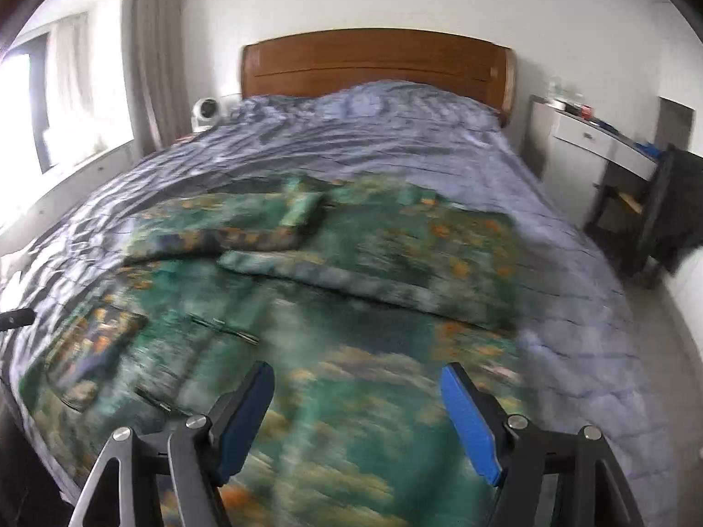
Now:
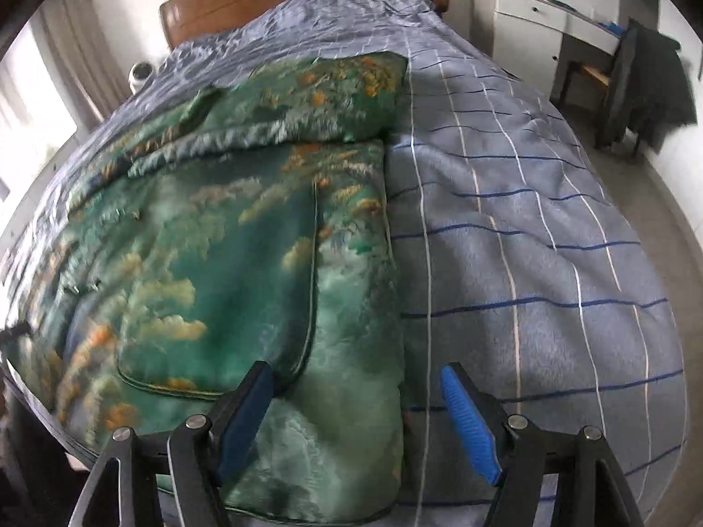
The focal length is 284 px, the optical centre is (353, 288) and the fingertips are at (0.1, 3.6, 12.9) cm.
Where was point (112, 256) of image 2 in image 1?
[221, 387]
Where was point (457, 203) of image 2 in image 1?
[567, 409]
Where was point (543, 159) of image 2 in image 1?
[616, 357]
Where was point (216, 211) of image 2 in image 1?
[380, 393]
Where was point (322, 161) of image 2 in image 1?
[472, 355]
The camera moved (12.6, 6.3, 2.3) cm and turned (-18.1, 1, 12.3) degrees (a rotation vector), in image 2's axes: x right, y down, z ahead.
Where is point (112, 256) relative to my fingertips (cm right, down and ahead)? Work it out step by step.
Match in image 1: (221, 387)
Lens distortion: too large to triangulate
Depth: about 18.5 cm
Right of the camera: about -21.9 cm
Down from the camera: about -2.9 cm
From the fingertips = (right, down, depth) - fingertips = (-21.9, -2.9, 18.5) - (0.1, 3.6, 12.9) = (-22.0, -6.5, 5.6) cm
Between the fingers? no
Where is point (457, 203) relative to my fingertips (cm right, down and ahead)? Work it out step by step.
Match in image 1: (567, 409)
Lens distortion: too large to triangulate
Depth: about 18.1 cm
Right of the camera: about 7.2 cm
Down from the camera: about -5.9 cm
From the fingertips = (right, down, depth) - fingertips = (7.2, -5.9, 18.1) - (0.1, 3.6, 12.9) = (7.1, -9.5, 5.2) cm
Between the fingers? no
